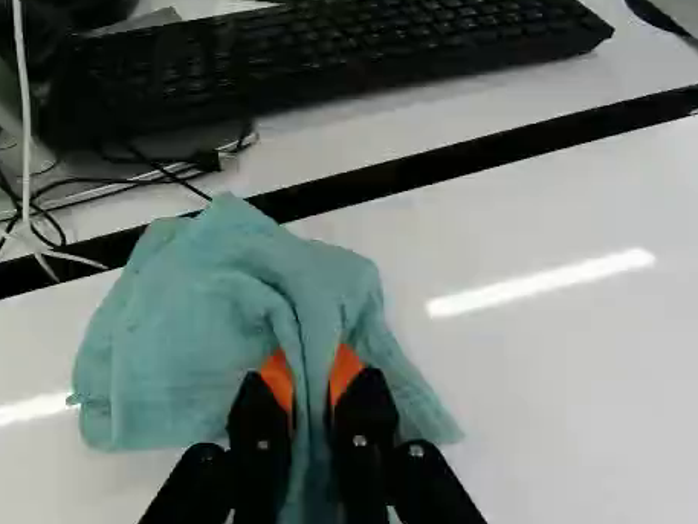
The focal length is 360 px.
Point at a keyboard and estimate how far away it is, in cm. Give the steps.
Position in the image: (329, 46)
Edge pixels: (51, 96), (591, 11)
Size in the image = √((591 - 51)² + (96 - 11)²) = 547 px
Real size ≈ 42.9 cm
Distance = focal length × real size / size in the image = 360 × 42.9 / 547 = 28.2 cm
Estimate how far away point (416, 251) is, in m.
0.241
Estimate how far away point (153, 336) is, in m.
0.186
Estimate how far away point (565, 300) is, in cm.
21.9
